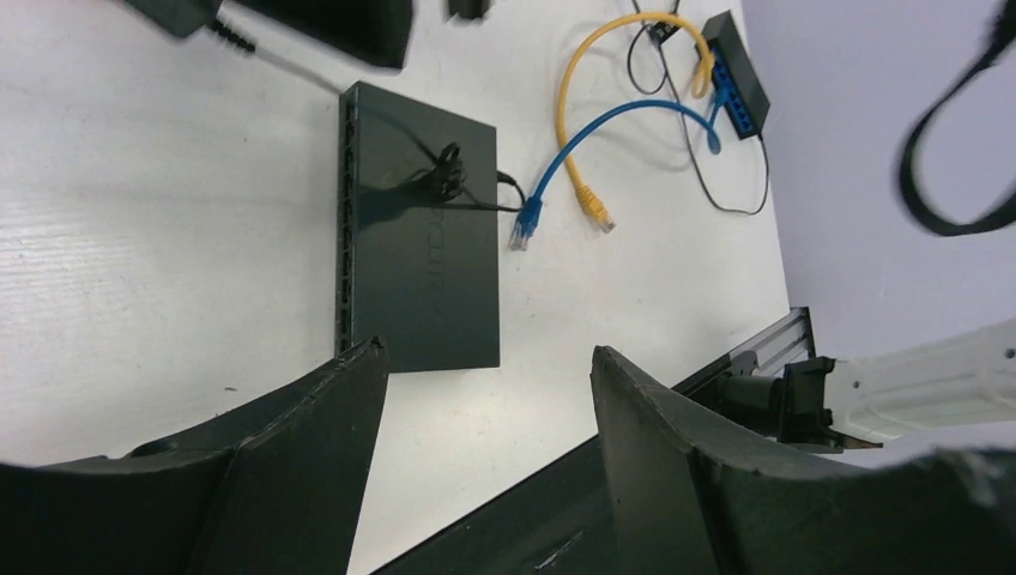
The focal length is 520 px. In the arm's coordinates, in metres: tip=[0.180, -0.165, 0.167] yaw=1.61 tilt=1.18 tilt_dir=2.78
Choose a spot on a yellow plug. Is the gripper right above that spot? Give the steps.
Yellow plug: pixel (594, 209)
Going straight down, the gripper lands at: (281, 355)
Gap right in the picture: about 0.240 m
Gap up in the picture: about 0.126 m
Picture right, in the arm's axes = (cos(yaw), sin(yaw)) = (cos(1.61), sin(1.61)) = (-0.039, 0.999)
Picture up, in the arm's axes = (-sin(yaw), cos(yaw)) = (-0.999, -0.039)
Move = gap right * picture right + gap up * picture up = 0.240 * (-0.039, 0.999) + 0.126 * (-0.999, -0.039) = (-0.135, 0.235) m
Goal = tip + move = (0.180, -0.165) + (-0.135, 0.235) = (0.045, 0.070) m
Distance to move = sqrt((-0.135)^2 + 0.235^2) = 0.271 m
Lined up (within 0.02 m)? 0.271 >= 0.02, so no
